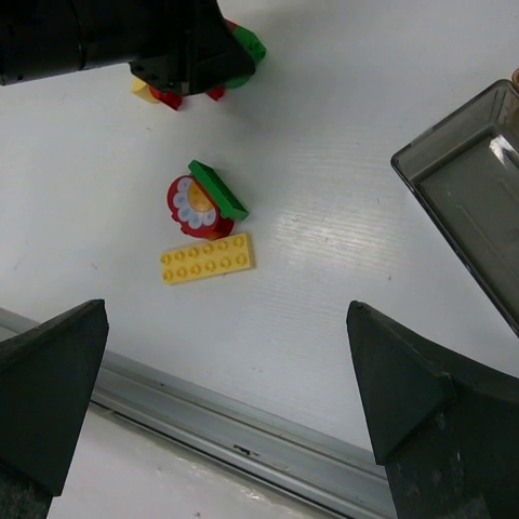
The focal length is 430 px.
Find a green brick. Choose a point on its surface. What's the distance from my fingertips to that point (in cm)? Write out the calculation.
Where the fingertips would meet: at (225, 311), depth ≈ 14.9 cm
Green brick: at (218, 190), depth ≈ 36.9 cm
Forward = object depth - fingertip depth = 36.9 - 14.9 = 22.0 cm
Right of the fingertips ≈ -1.4 cm
Down from the fingertips ≈ -7.6 cm
Distance = sqrt(forward^2 + right^2 + down^2) = sqrt(22.0^2 + (-1.4)^2 + (-7.6)^2) = 23.3 cm
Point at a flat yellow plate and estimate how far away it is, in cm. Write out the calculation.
Position in the image: (205, 258)
Opposite edges: (203, 244), (210, 275)
Span in the image = sqrt((210 - 203)^2 + (275 - 244)^2) = 32 px
Real span ≈ 3.0 cm
Depth = focal length * real span / span in the image = 430 * 3.0 / 32 = 40.3 cm
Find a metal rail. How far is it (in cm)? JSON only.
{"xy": [244, 433], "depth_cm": 38.6}
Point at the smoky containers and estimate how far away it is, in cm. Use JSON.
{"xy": [497, 205], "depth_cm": 30.0}
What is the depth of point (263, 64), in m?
0.390
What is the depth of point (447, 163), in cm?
31.6
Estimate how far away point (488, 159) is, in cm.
30.4
